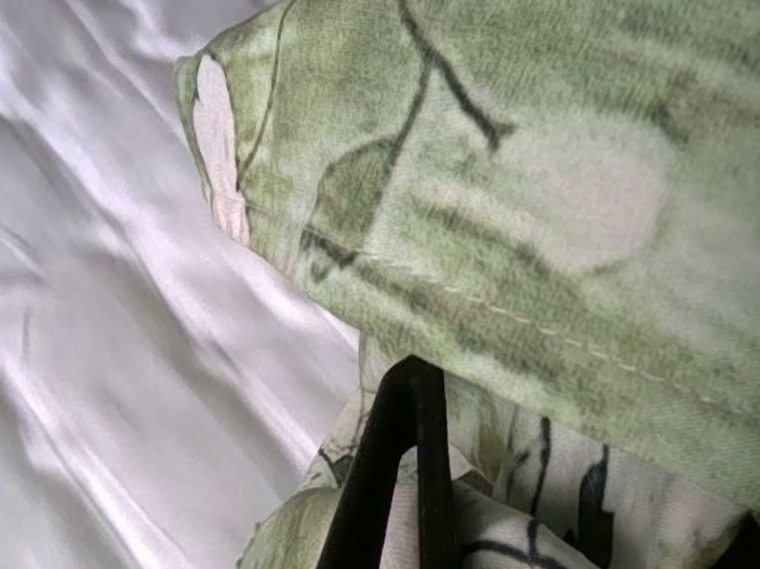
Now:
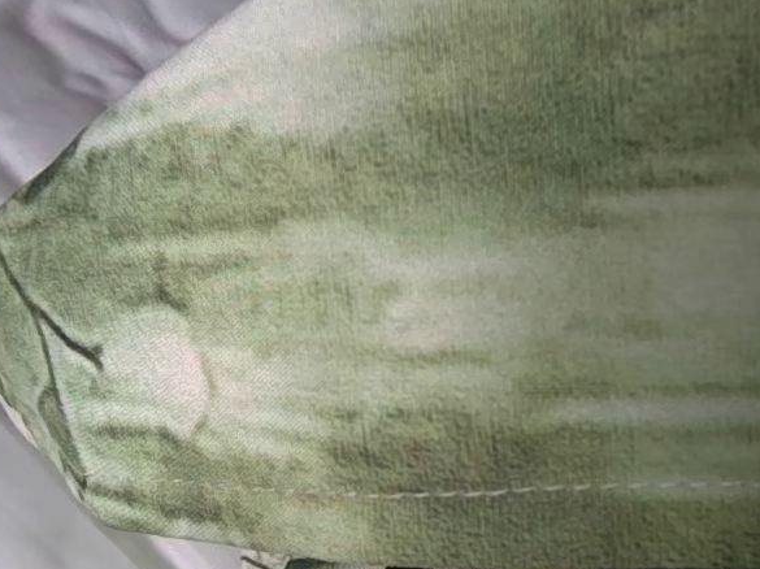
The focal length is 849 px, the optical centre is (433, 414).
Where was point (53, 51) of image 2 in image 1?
out of view
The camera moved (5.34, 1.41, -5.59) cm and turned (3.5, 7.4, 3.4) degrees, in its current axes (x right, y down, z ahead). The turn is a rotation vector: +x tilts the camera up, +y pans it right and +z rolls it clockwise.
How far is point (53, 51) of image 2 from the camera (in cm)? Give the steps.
Same point in image 1: out of view, so can't triangulate
Depth by eye ≈ 44.0 cm
